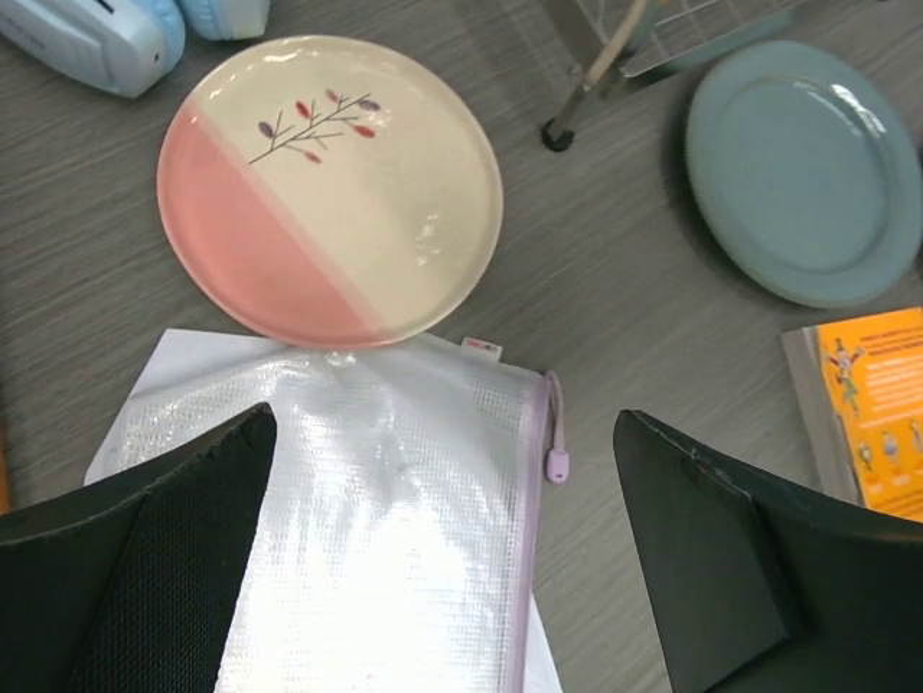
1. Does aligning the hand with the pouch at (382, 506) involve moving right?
No
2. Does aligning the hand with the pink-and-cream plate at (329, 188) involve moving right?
No
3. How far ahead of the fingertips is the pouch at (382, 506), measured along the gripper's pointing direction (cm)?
6.3cm
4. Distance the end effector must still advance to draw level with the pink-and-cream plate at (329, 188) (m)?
0.231m
